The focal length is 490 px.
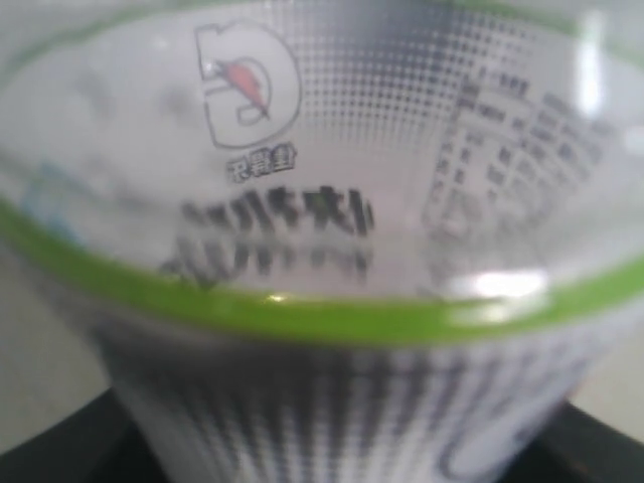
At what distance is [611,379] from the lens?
0.267 metres

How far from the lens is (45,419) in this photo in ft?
0.569

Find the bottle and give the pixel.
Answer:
(332, 201)

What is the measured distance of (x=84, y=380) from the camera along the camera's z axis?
0.186 m

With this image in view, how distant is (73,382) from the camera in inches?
7.25

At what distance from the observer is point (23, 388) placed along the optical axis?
0.585ft

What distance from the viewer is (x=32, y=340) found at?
19.1cm
